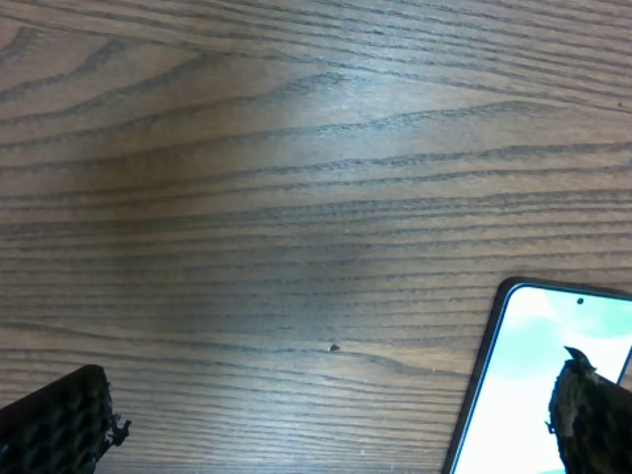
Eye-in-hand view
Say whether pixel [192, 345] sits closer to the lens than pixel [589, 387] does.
no
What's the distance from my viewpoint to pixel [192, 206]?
0.182 metres
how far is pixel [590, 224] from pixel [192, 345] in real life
0.197 metres
